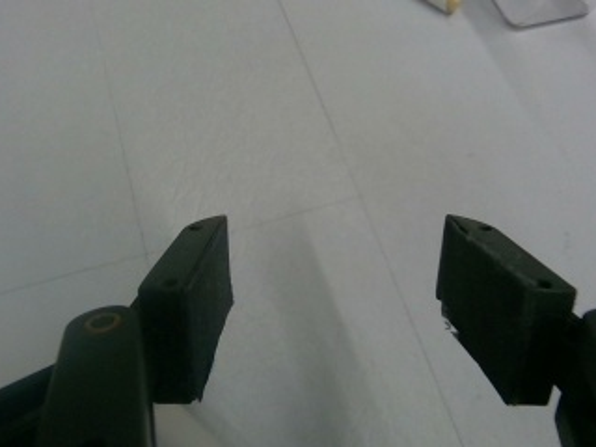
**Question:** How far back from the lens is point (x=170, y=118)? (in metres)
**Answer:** Around 0.181m.

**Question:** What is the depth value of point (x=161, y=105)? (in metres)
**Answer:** Around 0.183m.

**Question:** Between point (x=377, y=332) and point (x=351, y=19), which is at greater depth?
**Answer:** Point (x=351, y=19).

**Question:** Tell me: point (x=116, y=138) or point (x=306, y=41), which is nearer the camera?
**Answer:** Point (x=116, y=138).

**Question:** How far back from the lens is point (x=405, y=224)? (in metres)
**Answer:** Around 0.179m.

